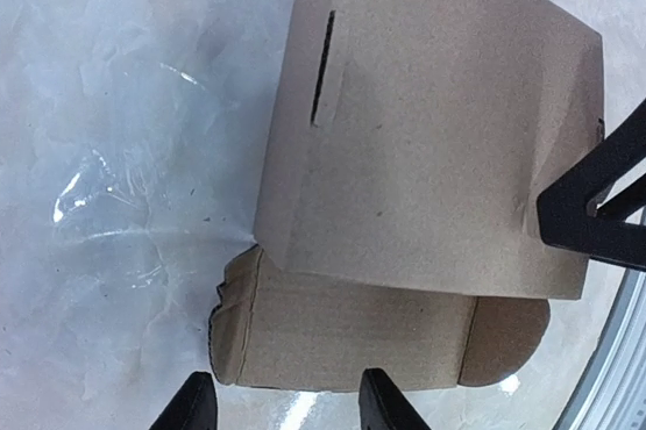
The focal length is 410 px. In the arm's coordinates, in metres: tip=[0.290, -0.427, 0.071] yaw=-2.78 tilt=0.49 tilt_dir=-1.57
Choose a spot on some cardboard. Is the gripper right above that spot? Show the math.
Cardboard: pixel (441, 91)
Spot straight below the gripper: (256, 316)
Offset right in the image ≈ 0.043 m
Offset up in the image ≈ 0.075 m
Image right, in the arm's axes = (cos(yaw), sin(yaw)) = (cos(-2.78), sin(-2.78)) = (-0.935, -0.354)
Image up, in the arm's axes = (-sin(yaw), cos(yaw)) = (0.354, -0.935)
Move = offset right · image right + offset up · image up = 0.043 · (-0.935, -0.354) + 0.075 · (0.354, -0.935) = (-0.014, -0.085) m
New position = tip + move = (0.290, -0.427) + (-0.014, -0.085) = (0.276, -0.512) m
Length of the move = √((-0.014)² + (-0.085)²) = 0.086 m
Lined up (within 0.02 m)? 0.086 ≥ 0.02, so no
